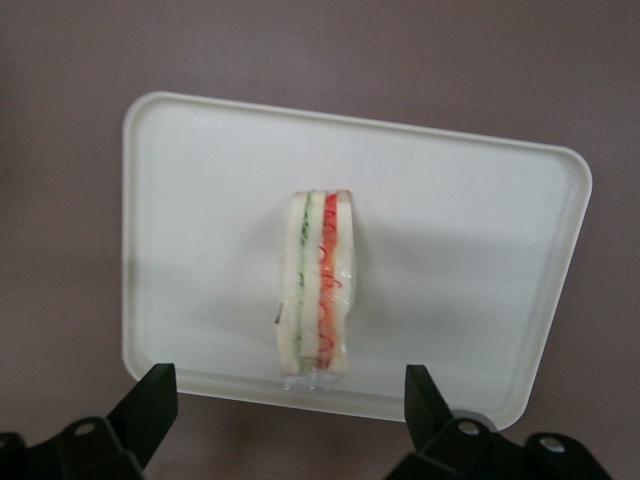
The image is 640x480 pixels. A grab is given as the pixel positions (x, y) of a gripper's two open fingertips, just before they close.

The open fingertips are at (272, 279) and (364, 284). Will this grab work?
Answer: Yes

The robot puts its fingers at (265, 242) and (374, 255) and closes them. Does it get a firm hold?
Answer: Yes

